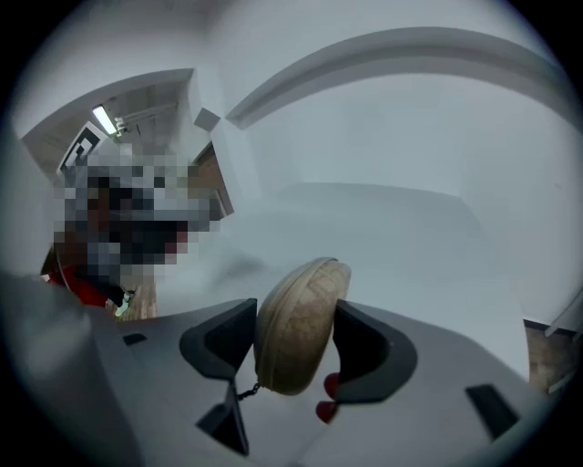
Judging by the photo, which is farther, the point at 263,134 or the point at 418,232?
the point at 263,134

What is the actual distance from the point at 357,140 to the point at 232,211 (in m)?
2.332

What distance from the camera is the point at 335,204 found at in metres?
0.557

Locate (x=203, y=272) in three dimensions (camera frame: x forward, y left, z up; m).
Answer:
(0.342, 0.256, -0.105)

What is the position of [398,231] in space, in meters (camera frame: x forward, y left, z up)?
(0.327, -0.289, 0.011)

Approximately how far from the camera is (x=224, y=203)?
254.2 centimetres

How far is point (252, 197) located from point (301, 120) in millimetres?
950

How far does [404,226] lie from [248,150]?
1.511 metres

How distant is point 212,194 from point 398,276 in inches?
117.71

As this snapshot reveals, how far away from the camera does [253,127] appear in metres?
1.072

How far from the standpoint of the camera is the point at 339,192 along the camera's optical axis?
27.06 inches

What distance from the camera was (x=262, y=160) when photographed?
4.066ft

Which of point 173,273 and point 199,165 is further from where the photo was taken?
point 199,165

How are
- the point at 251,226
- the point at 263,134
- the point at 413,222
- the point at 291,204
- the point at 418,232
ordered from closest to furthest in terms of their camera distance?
the point at 418,232 → the point at 413,222 → the point at 251,226 → the point at 291,204 → the point at 263,134

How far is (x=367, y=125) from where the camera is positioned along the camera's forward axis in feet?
1.880

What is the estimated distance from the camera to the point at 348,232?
37.5 centimetres

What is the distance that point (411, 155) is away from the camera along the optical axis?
0.513m
